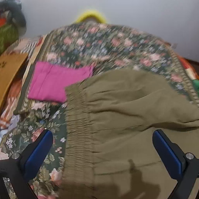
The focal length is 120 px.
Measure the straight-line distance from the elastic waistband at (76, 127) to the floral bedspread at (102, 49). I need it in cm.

Approximately 47.0 cm.

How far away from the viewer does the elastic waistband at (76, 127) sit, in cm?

Maybe 23.7 cm.

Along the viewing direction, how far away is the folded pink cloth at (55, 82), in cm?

41.9 cm from the camera.

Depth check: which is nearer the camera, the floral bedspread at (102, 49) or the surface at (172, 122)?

the surface at (172, 122)

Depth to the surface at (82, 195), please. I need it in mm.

Estimated at 133 mm.

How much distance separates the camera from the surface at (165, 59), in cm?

The camera is 50.6 cm from the surface at (165, 59).

